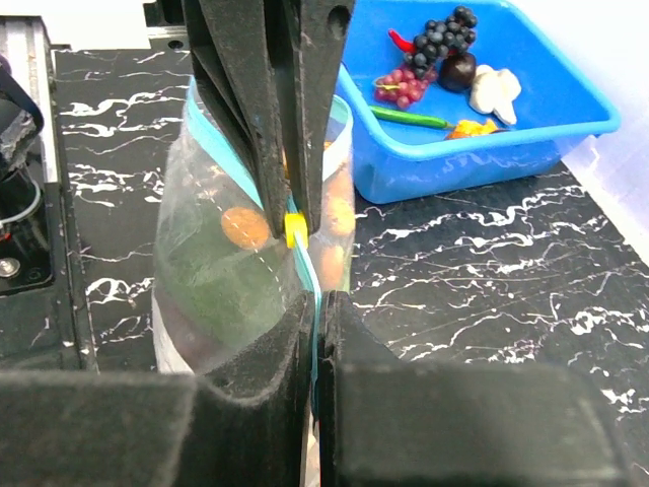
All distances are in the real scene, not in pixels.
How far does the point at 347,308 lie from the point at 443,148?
1.222 feet

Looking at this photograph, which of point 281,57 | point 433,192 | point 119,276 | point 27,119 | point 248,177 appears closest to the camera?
point 281,57

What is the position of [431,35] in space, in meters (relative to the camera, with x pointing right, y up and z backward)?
(0.158, 0.306, -0.640)

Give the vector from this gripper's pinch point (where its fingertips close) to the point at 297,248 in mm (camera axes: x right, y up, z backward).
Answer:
(-9, 17, -23)

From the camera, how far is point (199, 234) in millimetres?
211

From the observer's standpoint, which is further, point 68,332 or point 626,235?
point 626,235

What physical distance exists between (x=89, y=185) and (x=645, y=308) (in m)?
0.702

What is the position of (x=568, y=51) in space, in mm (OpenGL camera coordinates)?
(398, 314, -697)

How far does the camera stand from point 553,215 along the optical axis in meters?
0.623

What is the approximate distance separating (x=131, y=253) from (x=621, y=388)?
1.829 ft

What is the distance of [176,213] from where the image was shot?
0.218 m

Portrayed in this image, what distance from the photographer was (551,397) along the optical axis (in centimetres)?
3.2

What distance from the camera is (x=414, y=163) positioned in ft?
1.554

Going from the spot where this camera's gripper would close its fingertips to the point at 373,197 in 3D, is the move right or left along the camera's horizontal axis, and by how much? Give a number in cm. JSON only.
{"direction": "right", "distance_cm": 6.3}

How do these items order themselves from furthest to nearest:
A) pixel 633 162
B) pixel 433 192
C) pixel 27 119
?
pixel 633 162
pixel 433 192
pixel 27 119

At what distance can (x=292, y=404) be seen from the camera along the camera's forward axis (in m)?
0.084

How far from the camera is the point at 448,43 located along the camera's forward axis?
25.44 inches

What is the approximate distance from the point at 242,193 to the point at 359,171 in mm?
358

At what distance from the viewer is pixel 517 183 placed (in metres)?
0.647

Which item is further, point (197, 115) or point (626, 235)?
point (626, 235)

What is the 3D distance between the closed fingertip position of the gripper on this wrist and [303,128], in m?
0.060

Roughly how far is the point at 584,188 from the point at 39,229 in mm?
735

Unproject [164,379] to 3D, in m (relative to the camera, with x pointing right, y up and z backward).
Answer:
(-0.013, -0.011, -0.036)

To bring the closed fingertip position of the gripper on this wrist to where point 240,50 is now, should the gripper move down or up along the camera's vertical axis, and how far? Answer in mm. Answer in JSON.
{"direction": "up", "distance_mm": 79}

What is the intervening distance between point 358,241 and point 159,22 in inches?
14.48

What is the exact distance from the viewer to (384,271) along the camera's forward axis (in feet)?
1.655

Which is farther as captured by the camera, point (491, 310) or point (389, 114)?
point (389, 114)
